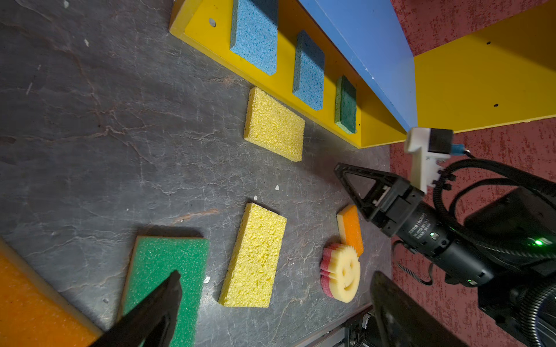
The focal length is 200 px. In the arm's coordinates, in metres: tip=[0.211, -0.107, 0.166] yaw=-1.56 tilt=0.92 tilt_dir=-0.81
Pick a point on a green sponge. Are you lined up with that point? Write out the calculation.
Green sponge: pixel (161, 256)
Spot straight below the gripper: (174, 239)
Error right in the image: about -0.011 m
Error up in the image: about -0.012 m
Image right, in the arm's axes = (cos(yaw), sin(yaw)) = (cos(-1.56), sin(-1.56)) = (0.011, -1.000)
Image up, in the arm's axes = (-sin(yaw), cos(yaw)) = (1.000, 0.011)
Move = error right * image right + error up * image up = -0.011 * (0.011, -1.000) + (-0.012) * (1.000, 0.011) = (-0.012, 0.011) m
Goal = tip + move = (0.211, -0.107) + (-0.012, 0.011) = (0.199, -0.096) m
Distance to move = sqrt((-0.012)^2 + 0.011^2) = 0.016 m
Lined up (within 0.02 m)? 0.016 < 0.02, so yes
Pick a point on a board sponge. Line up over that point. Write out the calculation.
Board sponge: pixel (253, 263)
Spot straight below the gripper: (174, 239)
Error right in the image: about 0.103 m
Error up in the image: about -0.044 m
Image right, in the arm's axes = (cos(yaw), sin(yaw)) = (cos(-1.56), sin(-1.56)) = (0.011, -1.000)
Image up, in the arm's axes = (-sin(yaw), cos(yaw)) = (1.000, 0.011)
Move = error right * image right + error up * image up = 0.103 * (0.011, -1.000) + (-0.044) * (1.000, 0.011) = (-0.043, -0.103) m
Goal = tip + move = (0.211, -0.107) + (-0.043, -0.103) = (0.168, -0.210) m
Distance to move = sqrt((-0.043)^2 + (-0.103)^2) = 0.112 m
Lined up before the move (within 0.02 m)? 0.112 >= 0.02, so no
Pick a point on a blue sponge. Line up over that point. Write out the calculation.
Blue sponge: pixel (253, 41)
Spot straight below the gripper: (174, 239)
Error right in the image: about 0.090 m
Error up in the image: about 0.245 m
Image right, in the arm's axes = (cos(yaw), sin(yaw)) = (cos(-1.56), sin(-1.56)) = (0.011, -1.000)
Image up, in the arm's axes = (-sin(yaw), cos(yaw)) = (1.000, 0.011)
Move = error right * image right + error up * image up = 0.090 * (0.011, -1.000) + 0.245 * (1.000, 0.011) = (0.246, -0.087) m
Goal = tip + move = (0.211, -0.107) + (0.246, -0.087) = (0.457, -0.194) m
Distance to move = sqrt(0.246^2 + (-0.087)^2) = 0.261 m
Lined up before the move (within 0.02 m)? 0.261 >= 0.02, so no
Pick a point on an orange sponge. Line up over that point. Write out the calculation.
Orange sponge: pixel (348, 216)
Spot straight below the gripper: (174, 239)
Error right in the image: about 0.378 m
Error up in the image: about -0.004 m
Image right, in the arm's axes = (cos(yaw), sin(yaw)) = (cos(-1.56), sin(-1.56)) = (0.011, -1.000)
Image up, in the arm's axes = (-sin(yaw), cos(yaw)) = (1.000, 0.011)
Move = error right * image right + error up * image up = 0.378 * (0.011, -1.000) + (-0.004) * (1.000, 0.011) = (0.000, -0.378) m
Goal = tip + move = (0.211, -0.107) + (0.000, -0.378) = (0.211, -0.485) m
Distance to move = sqrt(0.000^2 + (-0.378)^2) = 0.378 m
Lined up before the move (within 0.02 m)? 0.378 >= 0.02, so no
